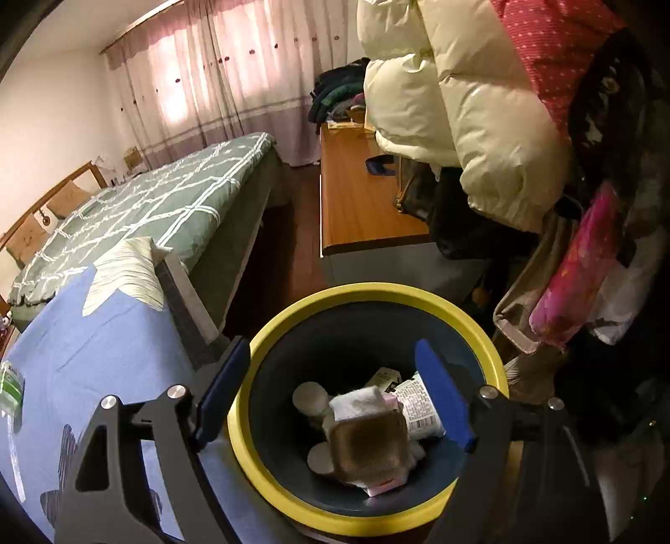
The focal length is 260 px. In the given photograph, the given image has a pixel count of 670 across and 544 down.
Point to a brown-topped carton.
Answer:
[369, 448]

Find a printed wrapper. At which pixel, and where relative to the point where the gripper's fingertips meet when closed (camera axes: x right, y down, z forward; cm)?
(418,406), offset (9.4, 10.7, 11.3)

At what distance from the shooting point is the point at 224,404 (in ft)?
0.26

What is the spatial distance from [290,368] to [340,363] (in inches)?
2.79

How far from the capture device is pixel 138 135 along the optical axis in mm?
2165

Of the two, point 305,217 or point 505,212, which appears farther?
point 305,217

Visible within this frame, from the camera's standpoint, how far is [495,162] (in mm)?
149

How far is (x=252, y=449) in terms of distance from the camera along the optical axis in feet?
0.52

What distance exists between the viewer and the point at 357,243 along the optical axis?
0.54 m

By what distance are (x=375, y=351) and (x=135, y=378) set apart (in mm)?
264

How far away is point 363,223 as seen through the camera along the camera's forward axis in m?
0.59

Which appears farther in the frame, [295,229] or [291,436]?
[295,229]

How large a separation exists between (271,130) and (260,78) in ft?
2.06

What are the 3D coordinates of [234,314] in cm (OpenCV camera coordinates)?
(-53.7, 22.1, 134.5)

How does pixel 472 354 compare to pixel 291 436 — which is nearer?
pixel 472 354

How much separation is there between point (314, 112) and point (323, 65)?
0.81m

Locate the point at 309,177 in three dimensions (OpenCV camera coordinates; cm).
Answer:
(-22.9, -100.6, 254.4)

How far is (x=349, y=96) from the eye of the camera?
167.1 cm

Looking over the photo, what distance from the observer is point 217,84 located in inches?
78.24

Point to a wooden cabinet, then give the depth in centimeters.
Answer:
(359,201), 66.9 centimeters
